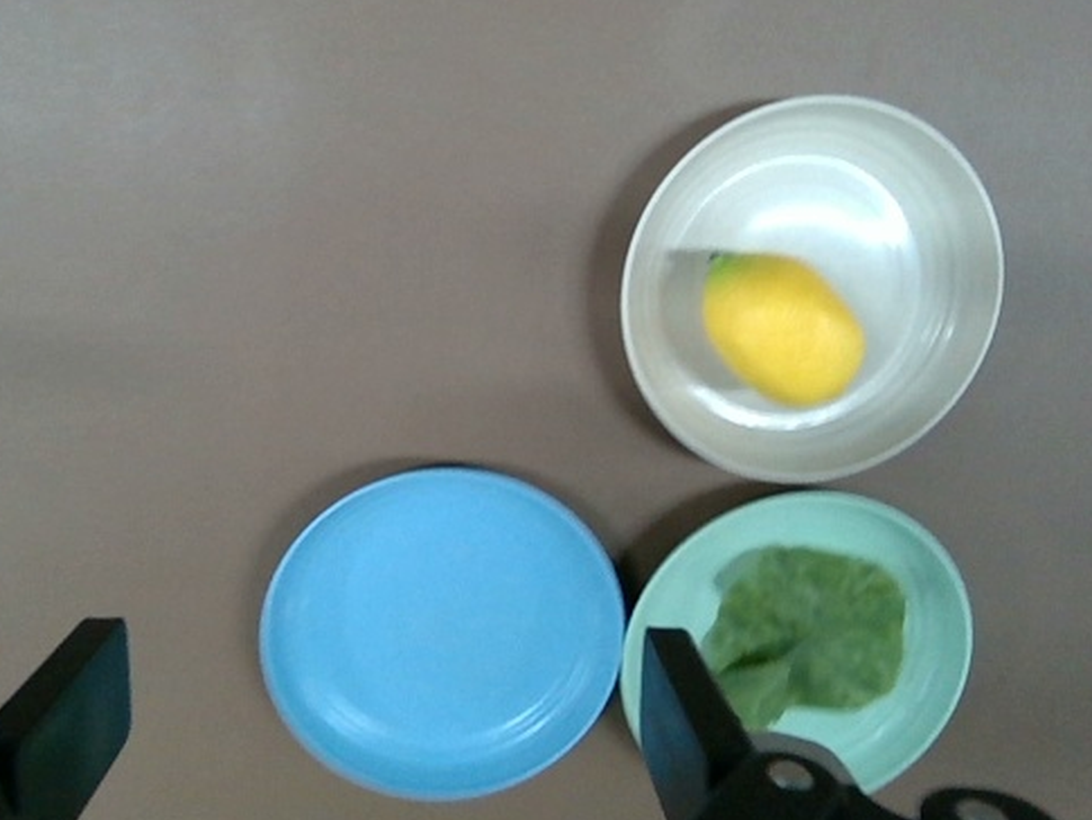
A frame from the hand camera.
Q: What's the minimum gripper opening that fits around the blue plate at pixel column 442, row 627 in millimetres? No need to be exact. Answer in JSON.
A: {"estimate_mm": 199}
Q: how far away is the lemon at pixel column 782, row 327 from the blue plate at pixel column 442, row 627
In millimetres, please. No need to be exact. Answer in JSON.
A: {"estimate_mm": 247}
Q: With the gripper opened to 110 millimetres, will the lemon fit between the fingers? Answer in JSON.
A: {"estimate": true}
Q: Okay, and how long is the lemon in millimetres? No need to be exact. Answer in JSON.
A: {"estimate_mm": 89}
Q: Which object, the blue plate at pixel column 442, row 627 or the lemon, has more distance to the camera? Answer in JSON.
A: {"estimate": "blue plate"}
